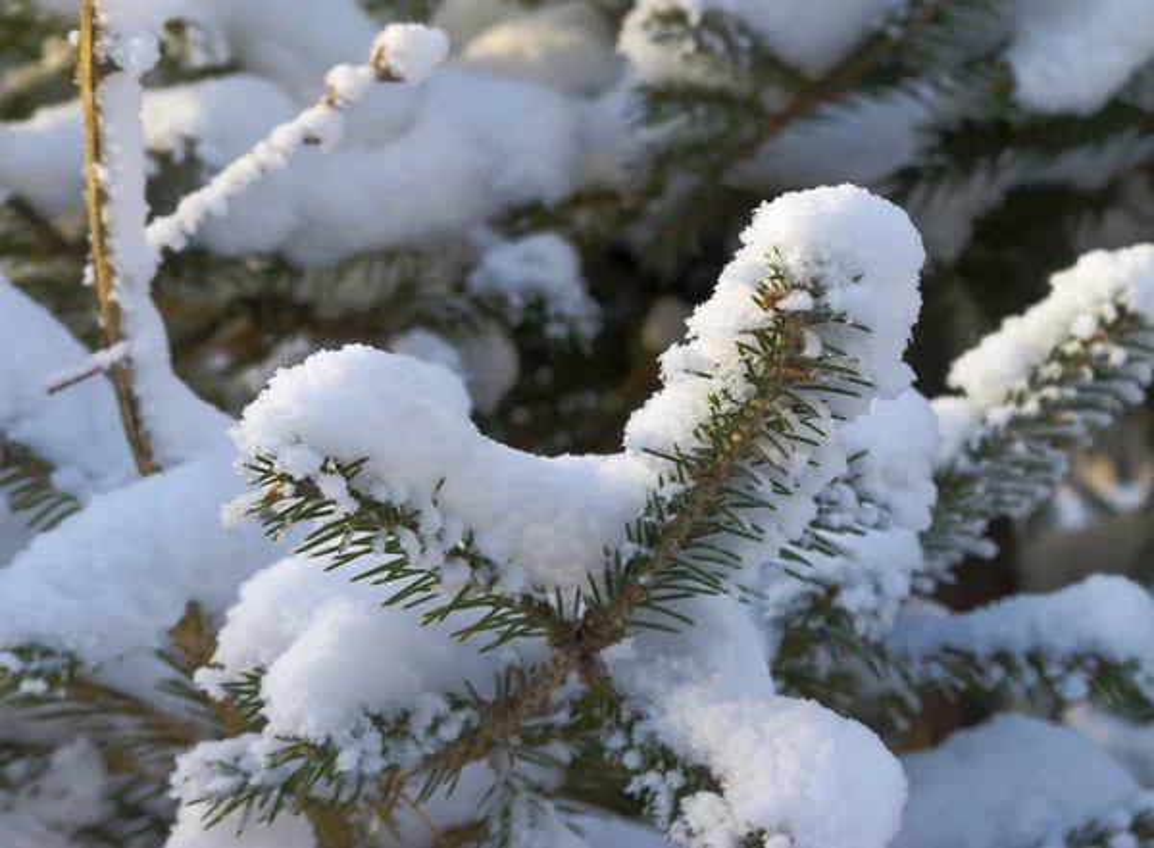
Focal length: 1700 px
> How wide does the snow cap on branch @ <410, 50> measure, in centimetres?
1.9 centimetres
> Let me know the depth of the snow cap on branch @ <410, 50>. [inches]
17.7 inches
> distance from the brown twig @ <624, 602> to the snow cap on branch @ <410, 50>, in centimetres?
16.0 centimetres
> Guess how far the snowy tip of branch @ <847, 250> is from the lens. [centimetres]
35.2 centimetres
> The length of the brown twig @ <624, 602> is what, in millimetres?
136 millimetres
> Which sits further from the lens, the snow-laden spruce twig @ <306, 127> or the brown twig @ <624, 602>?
the snow-laden spruce twig
